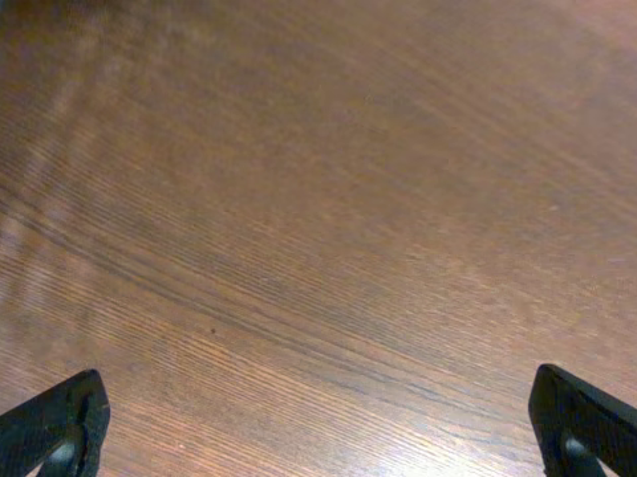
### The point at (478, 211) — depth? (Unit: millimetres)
263 mm

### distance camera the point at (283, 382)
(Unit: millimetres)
247 mm

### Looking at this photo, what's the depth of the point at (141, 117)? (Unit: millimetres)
237 mm

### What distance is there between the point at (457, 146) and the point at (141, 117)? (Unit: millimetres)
184 mm

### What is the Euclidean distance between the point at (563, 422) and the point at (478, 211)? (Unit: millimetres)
195 mm

